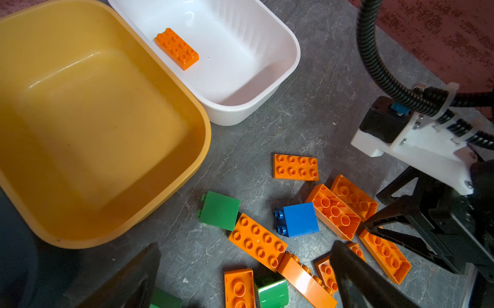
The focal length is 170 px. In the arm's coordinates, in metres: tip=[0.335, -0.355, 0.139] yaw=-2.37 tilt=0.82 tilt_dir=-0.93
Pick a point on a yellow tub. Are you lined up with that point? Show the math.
Yellow tub: pixel (106, 133)
Spot straight below the gripper: (229, 236)
Offset right in the picture: about -0.159 m
Offset up in the picture: about 0.114 m
Picture right, in the arm's axes = (cos(yaw), sin(yaw)) = (cos(-2.37), sin(-2.37)) = (-0.717, -0.697)
Picture up, in the arm's axes = (-sin(yaw), cos(yaw)) = (0.697, -0.717)
Move = offset right * picture right + offset up * picture up = -0.159 * (-0.717, -0.697) + 0.114 * (0.697, -0.717) = (0.193, 0.029) m
Goal = tip + move = (0.335, -0.355) + (0.193, 0.029) = (0.528, -0.326) m
Length of the move = sqrt(0.193^2 + 0.029^2) = 0.195 m
Lined up (within 0.02 m)? 0.195 >= 0.02, so no
